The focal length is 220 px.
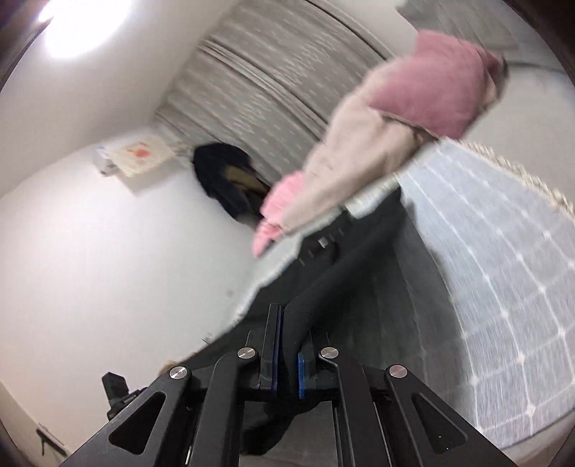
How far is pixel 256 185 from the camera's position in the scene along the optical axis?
245.9 centimetres

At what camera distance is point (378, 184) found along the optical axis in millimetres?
801

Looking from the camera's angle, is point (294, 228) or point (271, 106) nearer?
point (294, 228)

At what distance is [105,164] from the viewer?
1.44 metres

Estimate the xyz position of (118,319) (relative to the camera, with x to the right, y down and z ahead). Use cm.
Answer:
(-118.9, 48.3, 116.7)

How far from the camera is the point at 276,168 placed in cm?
249.3

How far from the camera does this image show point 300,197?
114.0 centimetres

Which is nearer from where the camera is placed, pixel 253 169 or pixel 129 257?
pixel 129 257

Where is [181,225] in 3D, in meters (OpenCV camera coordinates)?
(-1.029, -0.235, 1.962)

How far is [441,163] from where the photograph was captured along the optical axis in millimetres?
520

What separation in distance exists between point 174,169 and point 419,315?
2.65m

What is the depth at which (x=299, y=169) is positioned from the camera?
244.7cm

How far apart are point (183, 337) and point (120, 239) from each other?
94.0cm

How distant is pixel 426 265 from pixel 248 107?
2468mm

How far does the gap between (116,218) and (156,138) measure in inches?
46.91

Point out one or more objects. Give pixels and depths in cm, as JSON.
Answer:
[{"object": "paper sheet", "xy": [138, 158], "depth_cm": 170.5}]

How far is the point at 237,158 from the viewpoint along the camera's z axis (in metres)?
2.38

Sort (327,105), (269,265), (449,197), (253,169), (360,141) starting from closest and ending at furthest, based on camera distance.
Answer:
1. (449,197)
2. (360,141)
3. (269,265)
4. (327,105)
5. (253,169)
